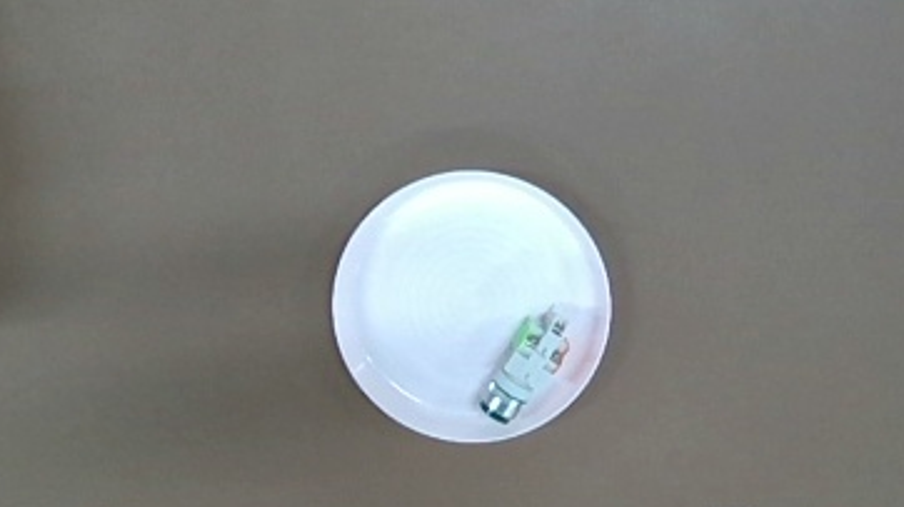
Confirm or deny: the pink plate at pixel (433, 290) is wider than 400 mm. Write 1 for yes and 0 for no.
0
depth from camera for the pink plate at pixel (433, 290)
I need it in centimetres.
64.8 cm
